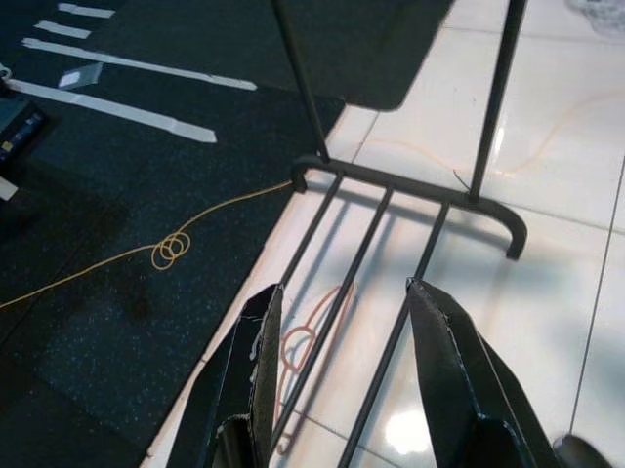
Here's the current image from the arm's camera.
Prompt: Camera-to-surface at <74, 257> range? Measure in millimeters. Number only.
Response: 913

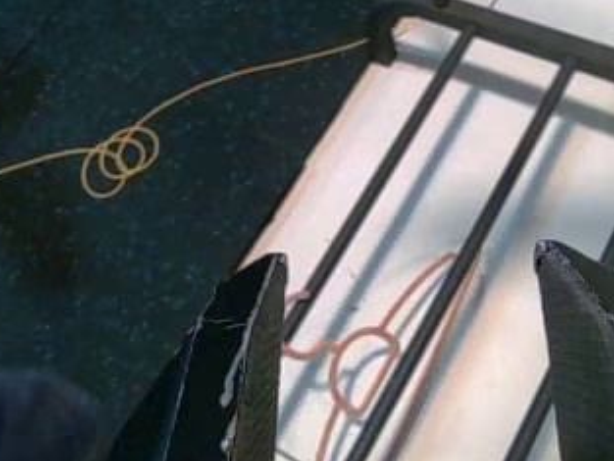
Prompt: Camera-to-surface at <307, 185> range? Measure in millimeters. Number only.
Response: 841

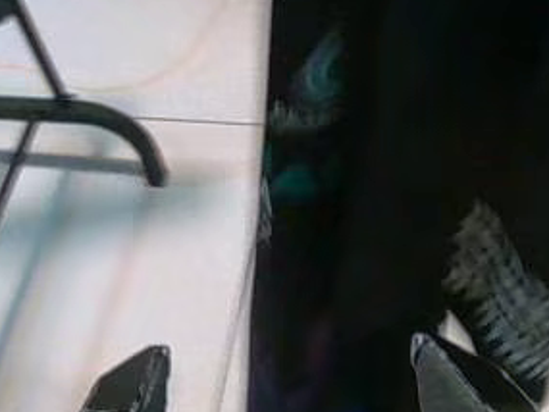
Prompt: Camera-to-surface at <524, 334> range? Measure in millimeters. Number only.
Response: 352

